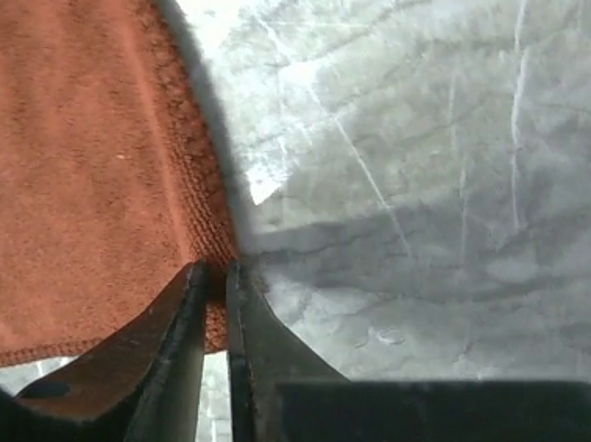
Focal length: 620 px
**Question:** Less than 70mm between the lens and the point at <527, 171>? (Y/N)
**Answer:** N

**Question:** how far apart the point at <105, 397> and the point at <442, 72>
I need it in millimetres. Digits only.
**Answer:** 86

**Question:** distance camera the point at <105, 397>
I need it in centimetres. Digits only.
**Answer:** 7.1

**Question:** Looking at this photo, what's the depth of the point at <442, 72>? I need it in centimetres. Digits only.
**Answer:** 12.0

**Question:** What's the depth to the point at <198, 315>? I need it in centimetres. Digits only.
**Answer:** 14.3

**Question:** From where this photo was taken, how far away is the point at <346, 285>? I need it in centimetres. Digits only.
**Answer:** 14.9

